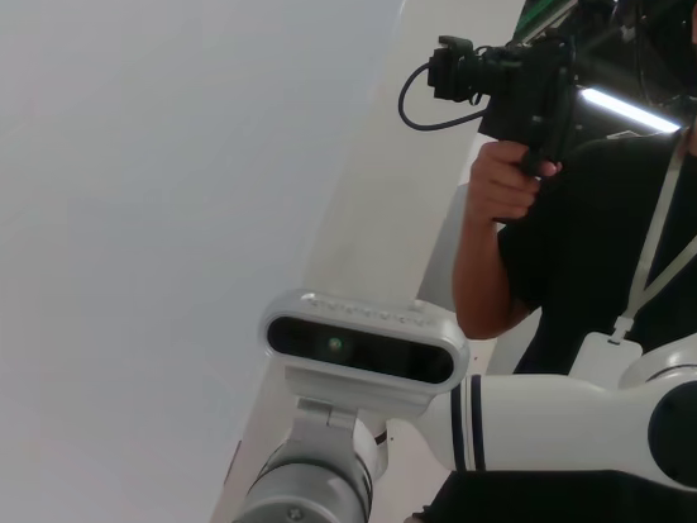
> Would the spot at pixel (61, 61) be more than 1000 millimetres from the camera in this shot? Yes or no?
no
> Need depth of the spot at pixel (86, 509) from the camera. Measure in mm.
663 millimetres
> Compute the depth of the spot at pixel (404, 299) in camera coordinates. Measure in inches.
51.3 inches
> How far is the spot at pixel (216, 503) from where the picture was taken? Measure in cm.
67.3 centimetres
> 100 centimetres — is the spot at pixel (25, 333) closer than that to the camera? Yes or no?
yes
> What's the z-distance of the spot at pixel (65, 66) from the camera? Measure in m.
0.623 metres
